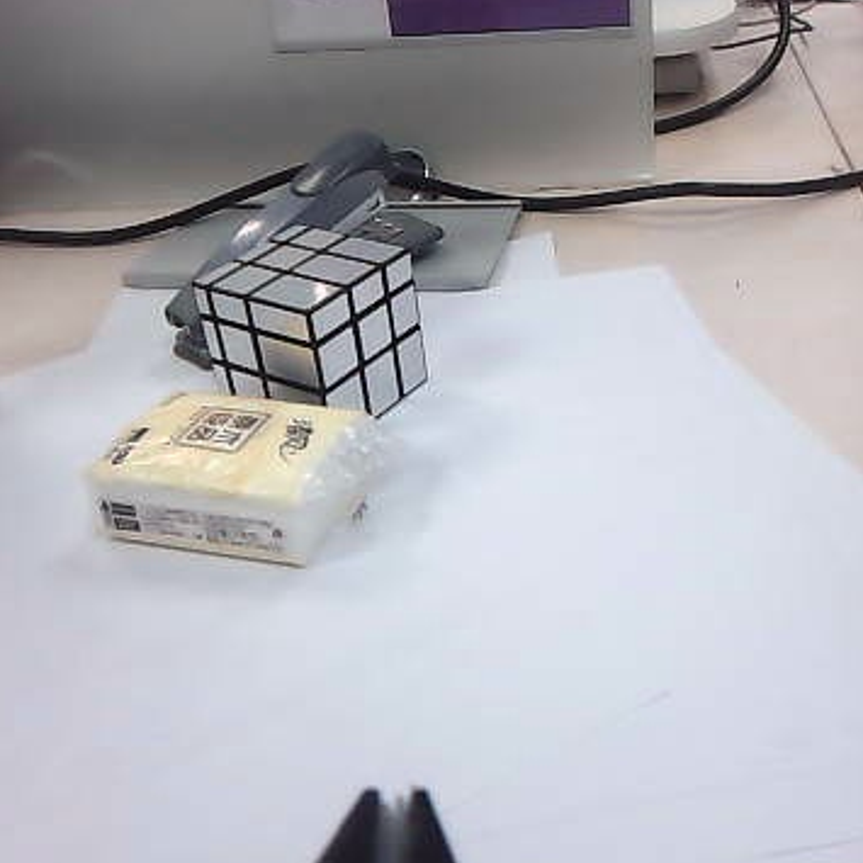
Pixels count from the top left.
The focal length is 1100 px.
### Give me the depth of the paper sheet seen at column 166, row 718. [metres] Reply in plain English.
That's 0.300 metres.

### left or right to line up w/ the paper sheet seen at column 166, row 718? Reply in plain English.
Left, I think.

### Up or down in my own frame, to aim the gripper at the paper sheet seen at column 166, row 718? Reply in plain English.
You'd move down.

